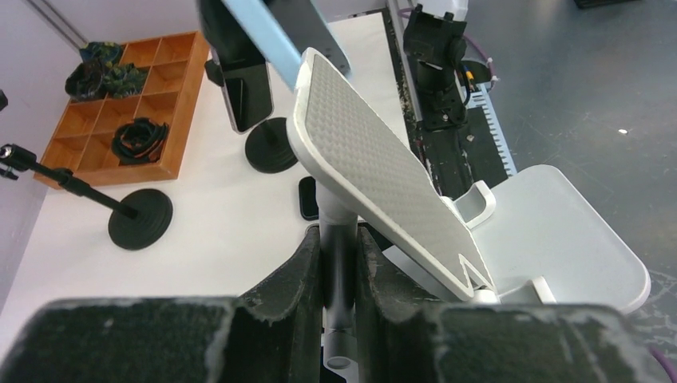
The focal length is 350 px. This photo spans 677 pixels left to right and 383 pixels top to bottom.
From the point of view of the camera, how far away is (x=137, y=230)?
0.572 meters

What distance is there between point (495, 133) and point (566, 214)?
477 mm

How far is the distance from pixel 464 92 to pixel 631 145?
0.257 meters

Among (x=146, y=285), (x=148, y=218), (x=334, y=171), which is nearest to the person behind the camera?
(x=334, y=171)

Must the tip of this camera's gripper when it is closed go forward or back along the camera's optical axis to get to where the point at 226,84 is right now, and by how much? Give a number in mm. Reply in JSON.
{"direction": "forward", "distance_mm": 293}

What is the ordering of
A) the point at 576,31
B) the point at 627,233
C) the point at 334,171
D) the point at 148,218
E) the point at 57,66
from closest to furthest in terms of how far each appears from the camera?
the point at 334,171
the point at 627,233
the point at 148,218
the point at 576,31
the point at 57,66

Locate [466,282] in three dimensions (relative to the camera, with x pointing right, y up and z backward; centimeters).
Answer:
(3.4, -2.5, -9.5)

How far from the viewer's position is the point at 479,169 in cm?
52.8

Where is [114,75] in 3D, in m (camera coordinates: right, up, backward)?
(-0.465, 0.238, -0.693)

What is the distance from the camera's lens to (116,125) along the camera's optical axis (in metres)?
0.688

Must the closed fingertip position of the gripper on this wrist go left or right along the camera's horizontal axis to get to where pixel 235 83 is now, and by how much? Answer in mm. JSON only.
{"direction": "left", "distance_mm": 142}

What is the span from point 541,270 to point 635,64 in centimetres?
66.3

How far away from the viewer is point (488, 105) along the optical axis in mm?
580

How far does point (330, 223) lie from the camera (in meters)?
0.104

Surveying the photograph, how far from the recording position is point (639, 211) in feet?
1.508

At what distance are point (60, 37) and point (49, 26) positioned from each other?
0.085 ft

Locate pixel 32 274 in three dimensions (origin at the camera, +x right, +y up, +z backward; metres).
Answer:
(-0.534, -0.140, -0.585)

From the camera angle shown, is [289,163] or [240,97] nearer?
[240,97]

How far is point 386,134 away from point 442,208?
0.110ft

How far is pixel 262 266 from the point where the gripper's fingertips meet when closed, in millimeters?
400

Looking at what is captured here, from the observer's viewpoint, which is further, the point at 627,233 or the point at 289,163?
the point at 289,163

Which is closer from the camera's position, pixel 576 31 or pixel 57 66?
pixel 576 31

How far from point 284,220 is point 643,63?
643mm

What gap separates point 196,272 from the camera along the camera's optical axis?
1.751 feet

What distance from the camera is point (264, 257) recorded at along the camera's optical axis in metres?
0.525

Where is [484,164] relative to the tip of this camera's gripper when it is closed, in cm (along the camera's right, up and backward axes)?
(21.9, 6.1, -38.1)

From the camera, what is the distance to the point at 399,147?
12.3 cm
